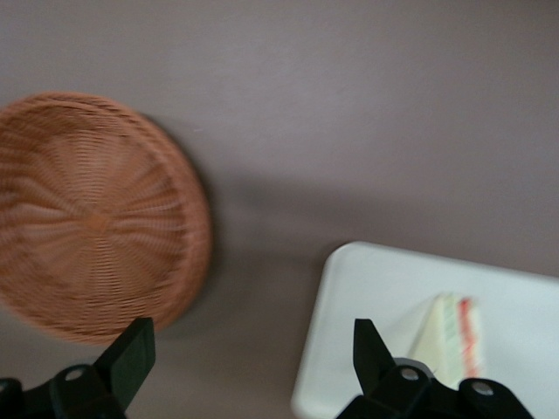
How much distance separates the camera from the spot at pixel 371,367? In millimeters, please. I'd estimate 116 millimeters.
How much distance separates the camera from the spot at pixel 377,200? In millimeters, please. I'd estimate 410 millimeters.
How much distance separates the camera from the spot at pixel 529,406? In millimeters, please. I'd estimate 461 millimeters.
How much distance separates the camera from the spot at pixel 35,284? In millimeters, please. I'd estimate 425 millimeters.
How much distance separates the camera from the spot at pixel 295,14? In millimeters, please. I'd estimate 369 millimeters.
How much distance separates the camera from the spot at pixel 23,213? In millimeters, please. I'd estimate 418 millimeters.
